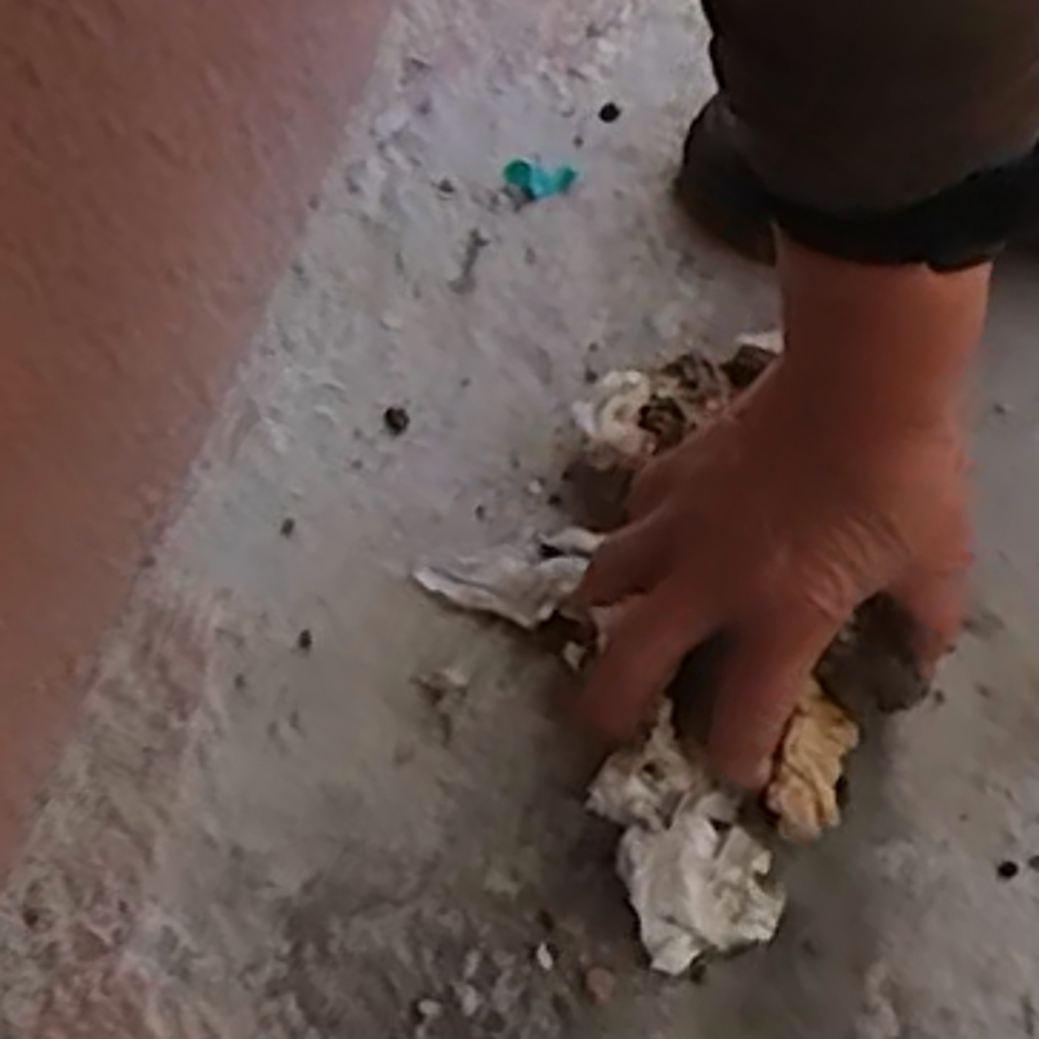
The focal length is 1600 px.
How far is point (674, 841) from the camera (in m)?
0.49
